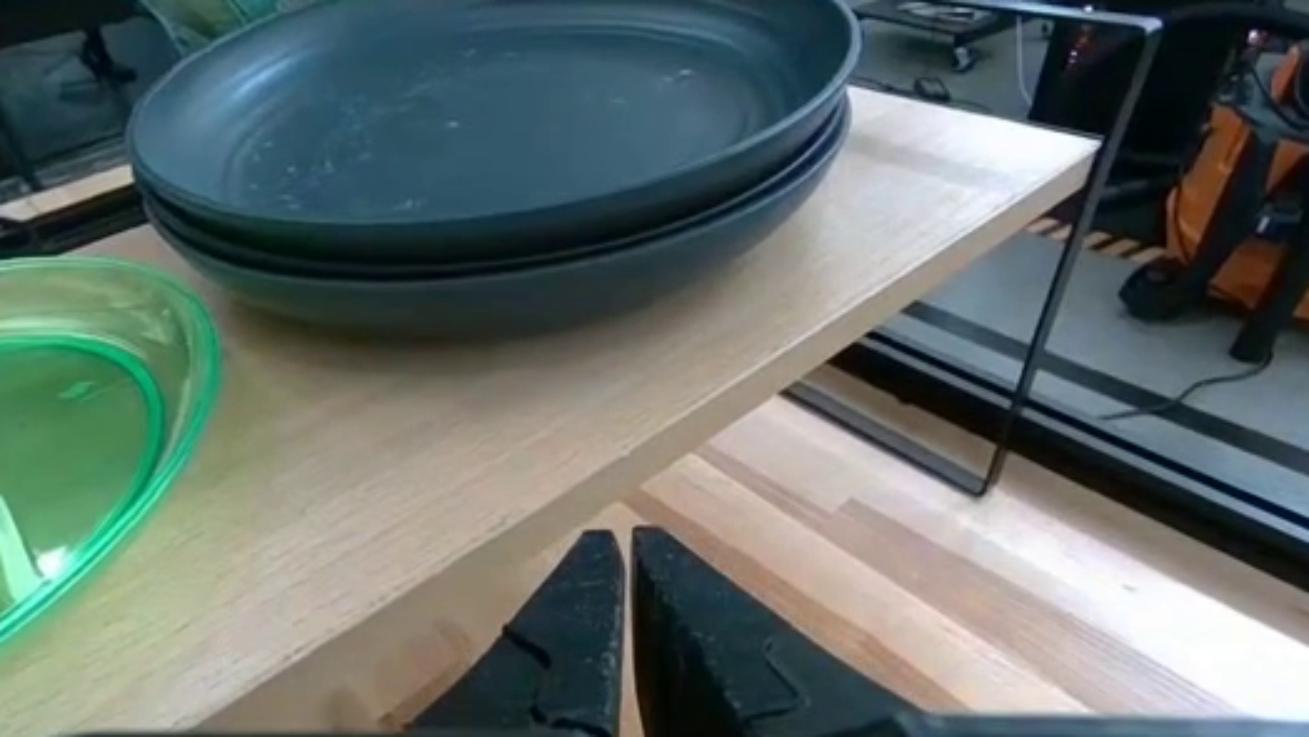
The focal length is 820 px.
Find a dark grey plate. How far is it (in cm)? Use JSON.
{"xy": [468, 113], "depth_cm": 26.2}
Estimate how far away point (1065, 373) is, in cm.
168.6
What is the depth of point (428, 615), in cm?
15.0
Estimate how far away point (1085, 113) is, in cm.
225.3
